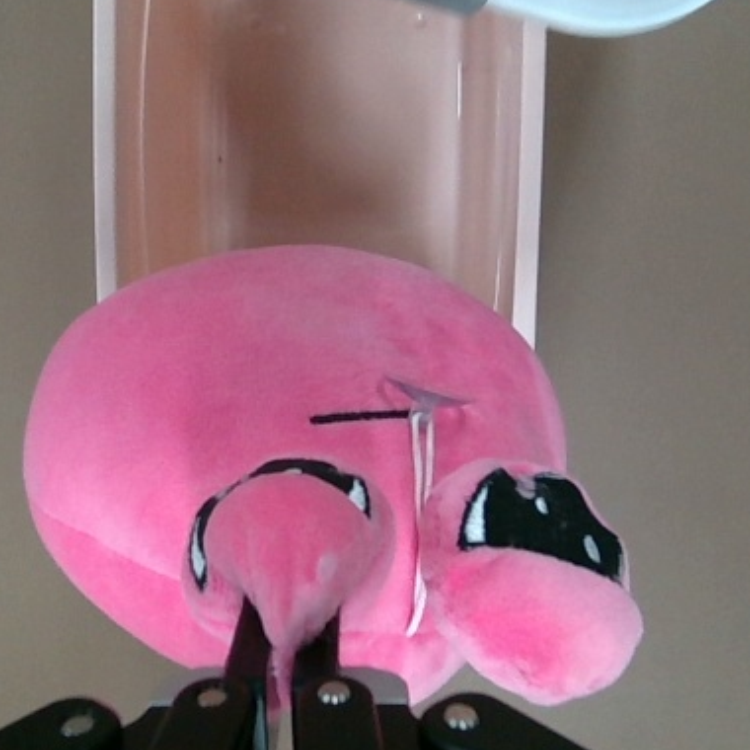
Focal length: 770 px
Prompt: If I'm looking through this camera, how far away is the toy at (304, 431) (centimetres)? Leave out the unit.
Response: 19.5

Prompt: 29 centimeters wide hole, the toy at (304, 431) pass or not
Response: Yes.

